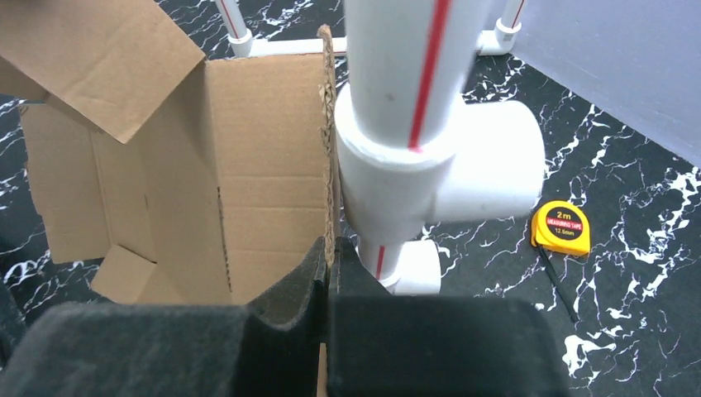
Query: To push the yellow tape measure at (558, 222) off the nearer of the photo's left and right edges, which side of it do I poke, right or left?
(A) left
(B) right
Result: A
Query: If this photo were printed and then turned round through a half circle, which side would the yellow tape measure be on, right or left?
(A) right
(B) left
Result: B
